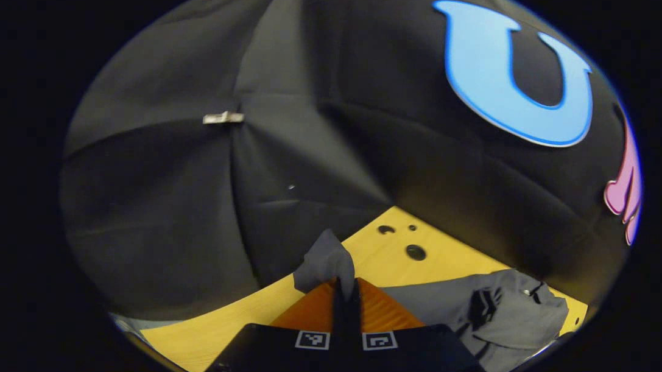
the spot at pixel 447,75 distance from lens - 25.1 cm
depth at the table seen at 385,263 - 35.7 cm
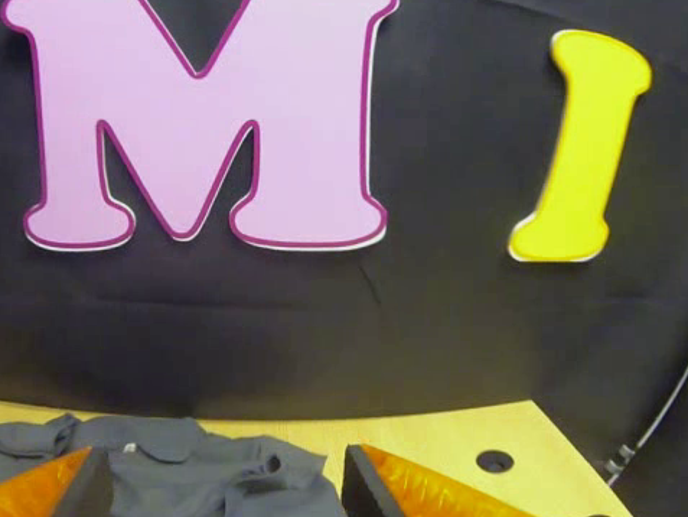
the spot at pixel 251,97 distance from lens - 37.0 cm
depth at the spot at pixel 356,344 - 55.1 cm
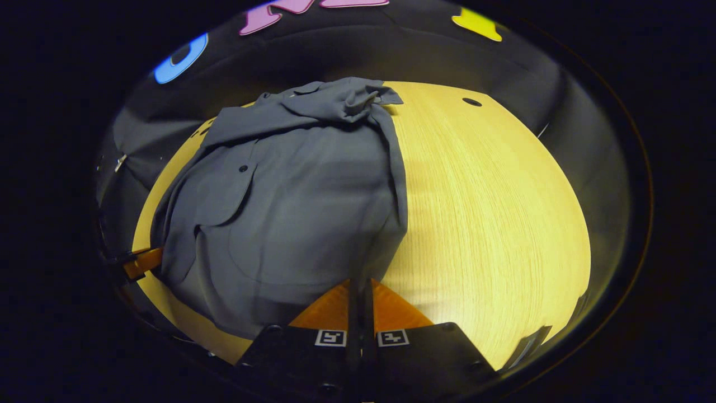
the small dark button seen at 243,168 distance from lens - 22.8 cm
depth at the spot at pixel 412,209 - 17.9 cm
